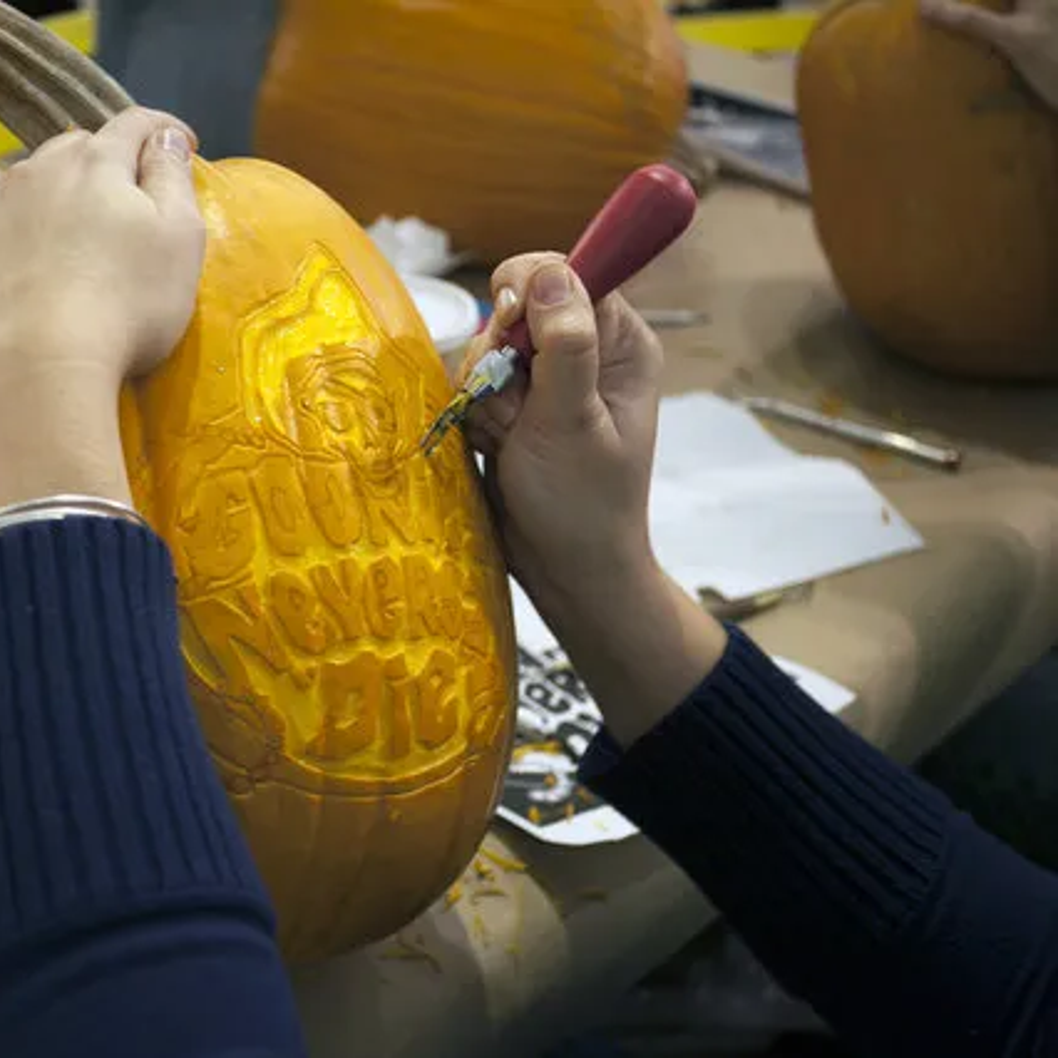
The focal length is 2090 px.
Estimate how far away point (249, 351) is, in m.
0.76
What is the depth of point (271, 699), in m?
0.74
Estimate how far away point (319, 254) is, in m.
0.80
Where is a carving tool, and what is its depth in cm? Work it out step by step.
Position in the image: (594, 269)
Edges: (420, 450), (684, 177)
Span in pixels = sqrt((684 - 420)^2 + (450 - 177)^2) = 380 px
Actual span ≈ 14.0 cm
Depth = focal length * actual span / span in pixels = 2090 * 14.0 / 380 = 77.0 cm
